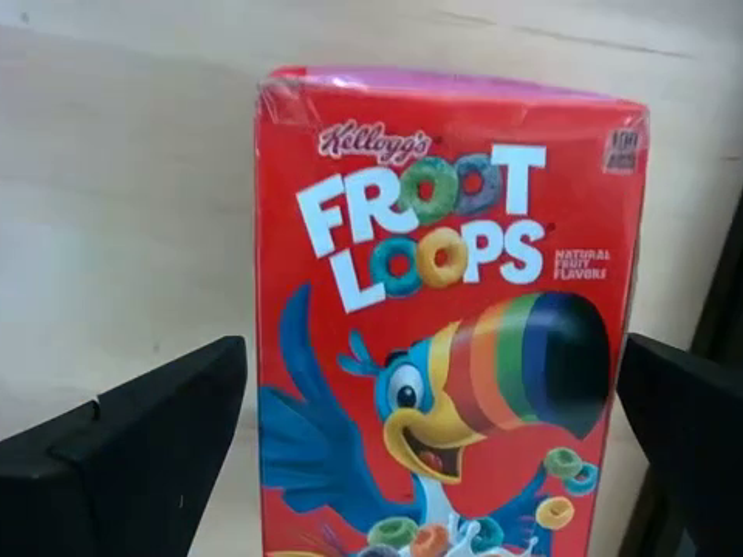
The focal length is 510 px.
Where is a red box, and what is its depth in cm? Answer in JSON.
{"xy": [451, 183], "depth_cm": 9.1}
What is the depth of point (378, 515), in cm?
10.6
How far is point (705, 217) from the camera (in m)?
0.140
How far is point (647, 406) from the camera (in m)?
0.096
